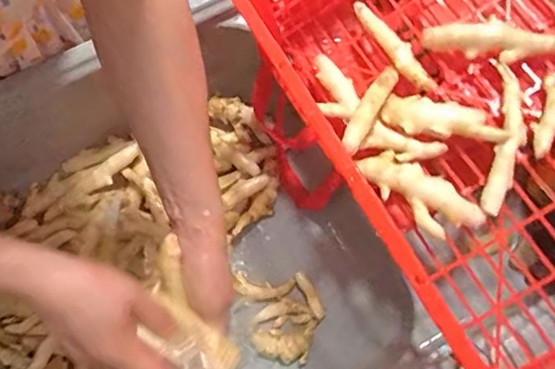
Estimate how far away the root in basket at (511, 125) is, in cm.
46.5
